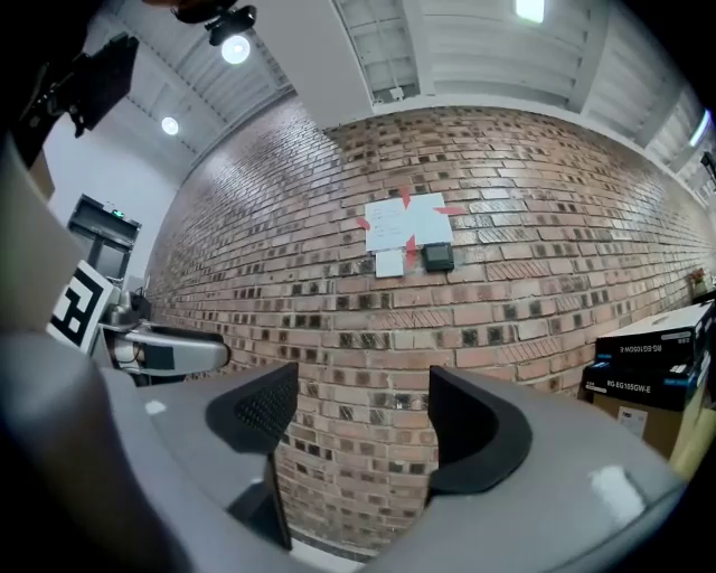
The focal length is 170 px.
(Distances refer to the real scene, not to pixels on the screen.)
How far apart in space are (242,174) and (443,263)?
173.6cm

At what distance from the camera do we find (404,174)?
61.7 centimetres

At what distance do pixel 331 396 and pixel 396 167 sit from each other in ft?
3.025

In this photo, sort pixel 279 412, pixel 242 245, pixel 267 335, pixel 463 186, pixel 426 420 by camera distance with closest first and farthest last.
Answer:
pixel 279 412 < pixel 426 420 < pixel 463 186 < pixel 267 335 < pixel 242 245

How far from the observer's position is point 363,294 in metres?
0.547

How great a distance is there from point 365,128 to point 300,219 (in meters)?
0.701

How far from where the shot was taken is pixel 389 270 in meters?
0.533

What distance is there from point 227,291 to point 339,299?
69.8 cm

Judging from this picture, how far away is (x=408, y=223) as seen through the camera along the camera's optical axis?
557 mm

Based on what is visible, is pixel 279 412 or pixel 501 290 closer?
pixel 279 412

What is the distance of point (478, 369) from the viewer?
0.386 meters

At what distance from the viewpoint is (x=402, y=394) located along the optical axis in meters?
0.434

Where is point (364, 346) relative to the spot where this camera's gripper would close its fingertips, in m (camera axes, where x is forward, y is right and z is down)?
(0.397, 0.017, 0.136)

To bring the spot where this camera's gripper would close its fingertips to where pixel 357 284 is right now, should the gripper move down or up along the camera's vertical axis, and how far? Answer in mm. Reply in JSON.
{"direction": "up", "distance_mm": 54}

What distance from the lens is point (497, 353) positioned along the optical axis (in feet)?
1.246

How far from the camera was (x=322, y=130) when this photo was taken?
92.6cm

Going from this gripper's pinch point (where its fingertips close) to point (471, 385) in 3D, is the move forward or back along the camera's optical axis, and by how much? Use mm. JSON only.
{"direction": "back", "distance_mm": 49}

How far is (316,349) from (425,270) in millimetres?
447

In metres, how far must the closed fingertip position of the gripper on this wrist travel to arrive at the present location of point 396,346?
0.406

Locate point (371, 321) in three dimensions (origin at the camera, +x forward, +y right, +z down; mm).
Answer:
(517, 35, 114)

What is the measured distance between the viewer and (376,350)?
49.1 cm

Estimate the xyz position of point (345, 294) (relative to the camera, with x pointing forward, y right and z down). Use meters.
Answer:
(0.567, -0.053, 0.033)

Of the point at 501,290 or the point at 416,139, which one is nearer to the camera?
the point at 501,290

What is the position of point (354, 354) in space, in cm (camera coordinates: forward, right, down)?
(50.8, -2.1, 21.7)

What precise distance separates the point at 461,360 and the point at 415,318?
17.9 cm

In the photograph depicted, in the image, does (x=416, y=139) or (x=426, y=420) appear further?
(x=416, y=139)

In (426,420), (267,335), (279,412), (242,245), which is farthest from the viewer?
(242,245)
